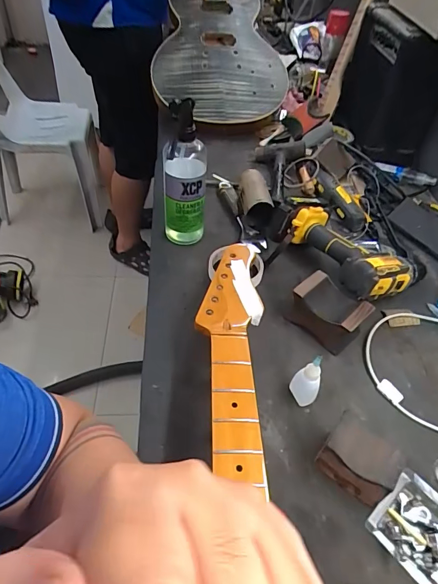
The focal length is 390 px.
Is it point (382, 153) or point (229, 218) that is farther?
point (382, 153)

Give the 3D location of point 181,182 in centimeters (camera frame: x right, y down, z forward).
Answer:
(-5.5, -16.1, 58.3)

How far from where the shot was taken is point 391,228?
0.755m

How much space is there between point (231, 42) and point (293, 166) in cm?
43.6

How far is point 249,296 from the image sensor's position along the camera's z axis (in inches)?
20.37

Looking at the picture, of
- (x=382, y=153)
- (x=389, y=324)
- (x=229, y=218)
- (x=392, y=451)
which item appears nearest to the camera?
(x=392, y=451)

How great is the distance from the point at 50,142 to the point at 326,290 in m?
1.404

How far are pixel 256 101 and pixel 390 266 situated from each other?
0.630 meters

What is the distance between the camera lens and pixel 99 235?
1791 millimetres

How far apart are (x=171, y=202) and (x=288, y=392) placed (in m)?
0.330

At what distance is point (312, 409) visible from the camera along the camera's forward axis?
0.482 metres

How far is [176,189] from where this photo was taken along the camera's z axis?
592 millimetres

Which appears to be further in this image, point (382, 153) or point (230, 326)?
point (382, 153)

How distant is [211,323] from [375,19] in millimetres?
872

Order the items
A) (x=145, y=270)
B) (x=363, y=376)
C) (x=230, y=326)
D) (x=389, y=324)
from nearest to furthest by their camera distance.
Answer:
1. (x=230, y=326)
2. (x=363, y=376)
3. (x=389, y=324)
4. (x=145, y=270)

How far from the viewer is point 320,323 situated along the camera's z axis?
530mm

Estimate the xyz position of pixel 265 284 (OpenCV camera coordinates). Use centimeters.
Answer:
(7.4, -1.2, 62.2)

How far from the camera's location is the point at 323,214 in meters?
0.646

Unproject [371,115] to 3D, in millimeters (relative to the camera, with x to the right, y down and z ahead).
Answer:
(369, -429, 959)

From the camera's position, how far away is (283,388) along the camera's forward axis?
49.8 cm

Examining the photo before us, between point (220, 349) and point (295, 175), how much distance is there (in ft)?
1.808

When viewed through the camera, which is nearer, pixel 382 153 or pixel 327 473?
pixel 327 473

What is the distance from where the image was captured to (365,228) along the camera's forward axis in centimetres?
74.3
